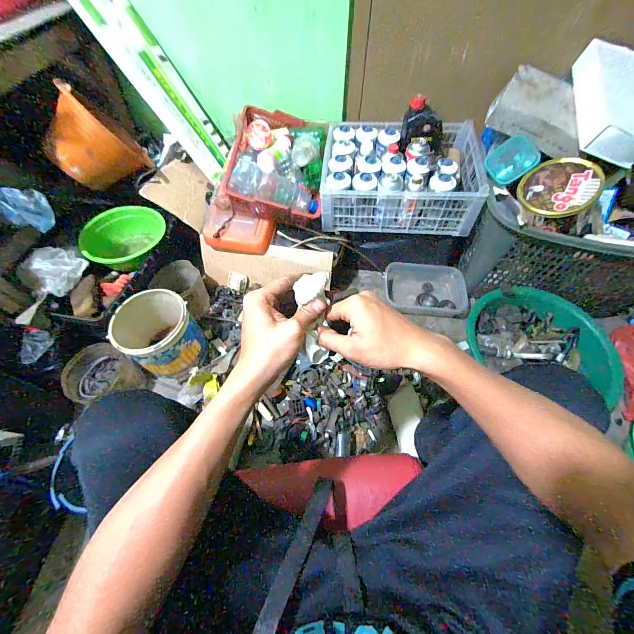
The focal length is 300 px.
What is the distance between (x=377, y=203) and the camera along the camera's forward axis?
0.80 meters

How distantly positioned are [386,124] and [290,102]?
11.88 inches

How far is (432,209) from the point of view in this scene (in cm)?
79.1

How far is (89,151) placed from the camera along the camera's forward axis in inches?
30.25

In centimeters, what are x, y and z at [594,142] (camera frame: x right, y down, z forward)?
(57.8, -36.3, 62.6)

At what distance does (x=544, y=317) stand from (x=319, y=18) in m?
0.99

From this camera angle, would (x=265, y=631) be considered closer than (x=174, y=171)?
Yes

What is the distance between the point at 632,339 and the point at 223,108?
142.1 centimetres

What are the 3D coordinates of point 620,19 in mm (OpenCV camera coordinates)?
(723, -710, 717)

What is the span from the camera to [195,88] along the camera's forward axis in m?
0.94

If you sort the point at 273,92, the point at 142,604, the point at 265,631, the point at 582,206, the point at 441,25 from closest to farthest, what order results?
the point at 142,604 → the point at 265,631 → the point at 582,206 → the point at 441,25 → the point at 273,92

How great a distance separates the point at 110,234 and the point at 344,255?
69.5cm

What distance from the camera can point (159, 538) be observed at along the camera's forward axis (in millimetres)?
252

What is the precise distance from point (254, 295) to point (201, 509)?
0.687 ft

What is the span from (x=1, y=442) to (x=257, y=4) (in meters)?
1.17

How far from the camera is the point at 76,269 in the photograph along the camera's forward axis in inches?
29.91

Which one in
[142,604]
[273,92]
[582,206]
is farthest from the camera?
[273,92]

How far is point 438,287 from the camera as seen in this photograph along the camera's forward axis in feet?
3.18

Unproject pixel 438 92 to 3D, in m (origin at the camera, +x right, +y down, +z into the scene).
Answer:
(0.344, -0.634, 0.848)

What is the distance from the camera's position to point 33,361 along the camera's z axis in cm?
69.6

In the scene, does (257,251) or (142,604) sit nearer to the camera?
(142,604)

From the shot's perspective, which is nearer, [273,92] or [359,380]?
[359,380]

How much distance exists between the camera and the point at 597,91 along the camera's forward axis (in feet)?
2.26
